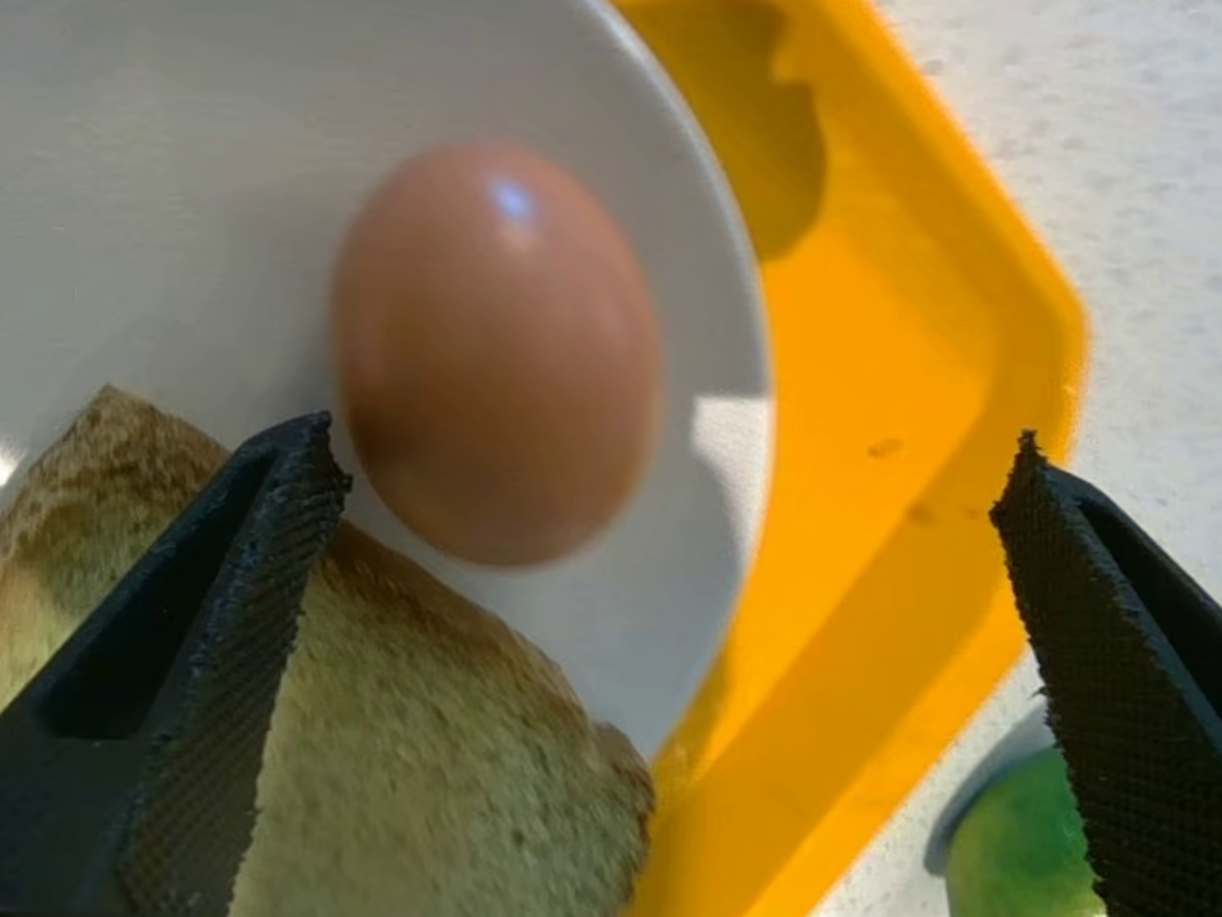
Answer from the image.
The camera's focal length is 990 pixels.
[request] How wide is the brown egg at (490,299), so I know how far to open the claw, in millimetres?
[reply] 48 millimetres
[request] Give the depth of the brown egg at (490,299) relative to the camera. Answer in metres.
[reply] 0.129 metres
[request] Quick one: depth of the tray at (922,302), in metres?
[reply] 0.209 metres
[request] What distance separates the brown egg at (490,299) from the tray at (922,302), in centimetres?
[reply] 11.8 centimetres
